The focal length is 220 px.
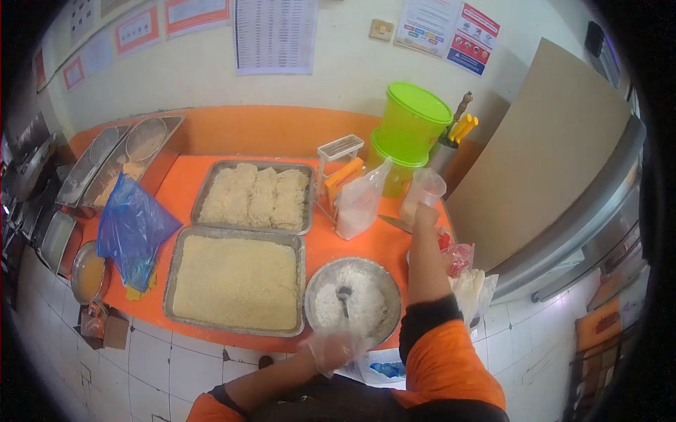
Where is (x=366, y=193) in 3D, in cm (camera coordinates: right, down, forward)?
(10.2, -3.8, 51.1)

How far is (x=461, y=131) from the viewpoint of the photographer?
587mm

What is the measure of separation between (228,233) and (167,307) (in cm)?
28.0

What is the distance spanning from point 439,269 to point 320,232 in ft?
1.254

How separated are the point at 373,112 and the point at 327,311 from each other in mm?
755

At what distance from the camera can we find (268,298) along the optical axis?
486 mm

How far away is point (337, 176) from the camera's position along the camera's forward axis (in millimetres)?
540

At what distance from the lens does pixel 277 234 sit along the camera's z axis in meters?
0.583

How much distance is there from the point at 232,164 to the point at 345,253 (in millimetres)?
501

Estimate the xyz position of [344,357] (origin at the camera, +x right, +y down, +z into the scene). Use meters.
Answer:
(0.035, 0.253, 0.308)

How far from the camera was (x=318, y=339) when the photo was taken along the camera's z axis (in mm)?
337

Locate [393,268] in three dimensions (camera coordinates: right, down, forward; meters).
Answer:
(0.210, 0.178, 0.618)

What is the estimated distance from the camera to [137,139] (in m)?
0.672

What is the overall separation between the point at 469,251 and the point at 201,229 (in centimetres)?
77.4

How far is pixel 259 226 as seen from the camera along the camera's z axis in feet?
1.973

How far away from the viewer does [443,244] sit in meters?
0.539

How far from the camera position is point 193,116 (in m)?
0.777
